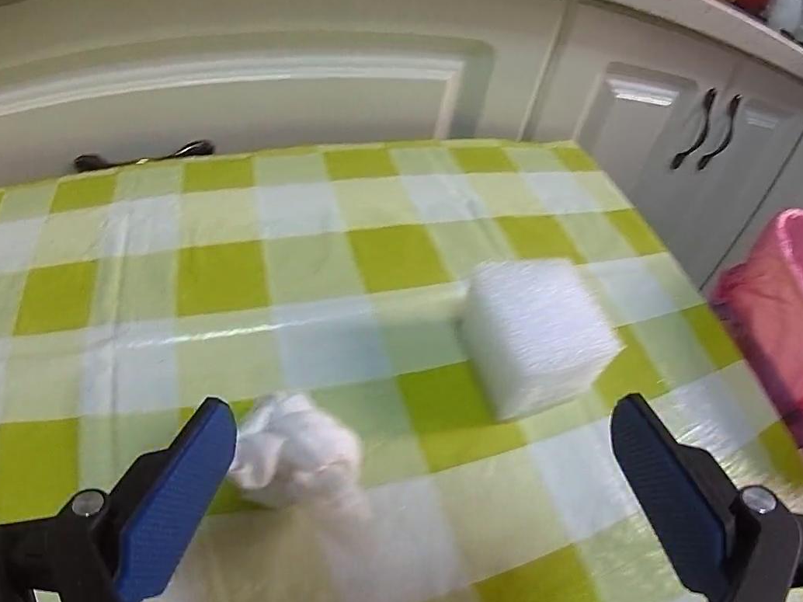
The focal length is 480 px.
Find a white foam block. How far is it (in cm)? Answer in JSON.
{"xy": [537, 333], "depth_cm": 22.1}
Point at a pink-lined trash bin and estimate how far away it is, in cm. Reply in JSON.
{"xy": [796, 329], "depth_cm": 27.2}
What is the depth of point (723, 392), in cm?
28.0
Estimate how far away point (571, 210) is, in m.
0.39
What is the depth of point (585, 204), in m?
0.40
